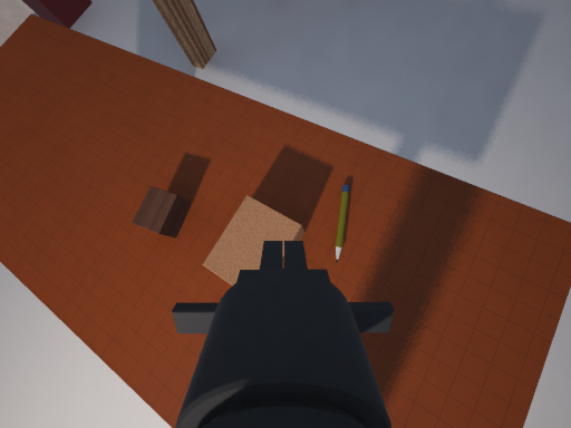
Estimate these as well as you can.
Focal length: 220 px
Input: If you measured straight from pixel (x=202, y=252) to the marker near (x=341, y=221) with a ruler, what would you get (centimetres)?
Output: Somewhere around 24.9 cm.
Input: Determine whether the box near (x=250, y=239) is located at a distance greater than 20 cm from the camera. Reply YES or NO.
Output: YES
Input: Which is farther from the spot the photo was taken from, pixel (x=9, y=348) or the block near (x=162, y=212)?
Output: Pixel (x=9, y=348) is the more distant one.
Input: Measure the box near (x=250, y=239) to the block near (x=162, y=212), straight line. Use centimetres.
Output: Looks like 17.1 cm.
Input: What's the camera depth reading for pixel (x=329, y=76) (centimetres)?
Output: Pixel (x=329, y=76) sits about 144.3 cm away.
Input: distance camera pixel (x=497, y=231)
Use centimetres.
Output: Around 33.5 cm.
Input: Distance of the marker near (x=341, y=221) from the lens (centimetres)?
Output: The camera is 36.3 cm from the marker near (x=341, y=221).
